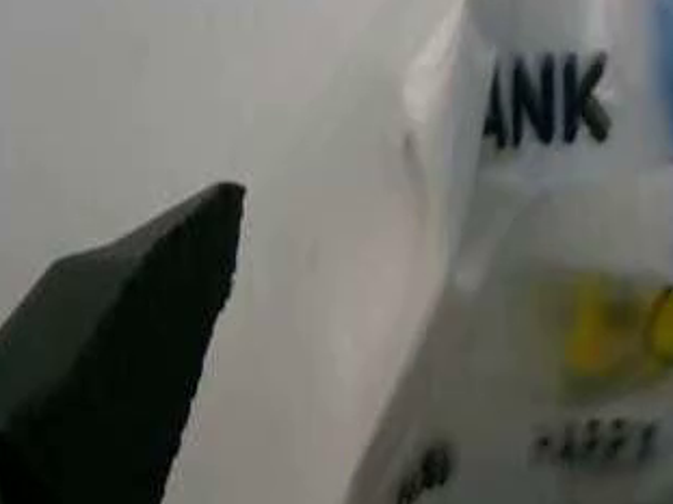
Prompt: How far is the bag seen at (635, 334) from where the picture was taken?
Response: 0.333 m

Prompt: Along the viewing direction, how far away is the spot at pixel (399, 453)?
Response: 0.326 m

